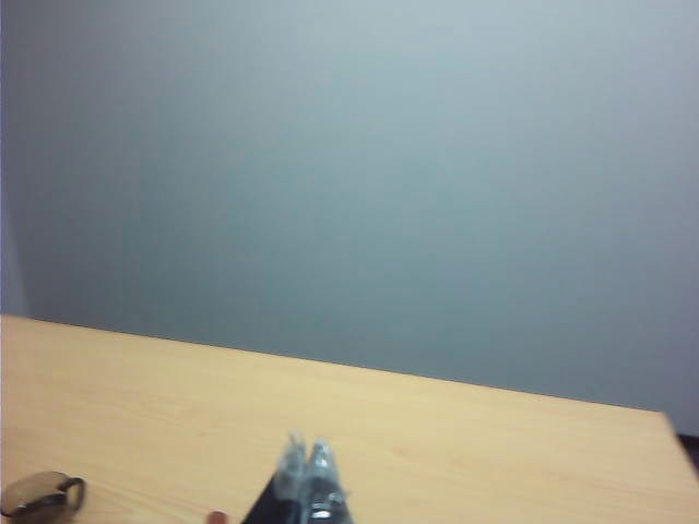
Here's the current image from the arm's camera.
[request] From this vantage point, how far off is the point at (285, 24) in meters? Number only.
[reply] 1.139
[request] i need the depth for the point at (597, 199)
Use meters. Number only.
[reply] 1.019
[request] Length of the straight line joining the point at (343, 94) and the point at (597, 199) in meters? Number only.
[reply] 0.591
[request] What's the distance from my viewpoint to the point at (415, 237) in meters? Number only.
[reply] 1.181
[request] I need to know which of the point at (427, 456) and the point at (659, 275) is farther from the camera.
[reply] point at (659, 275)
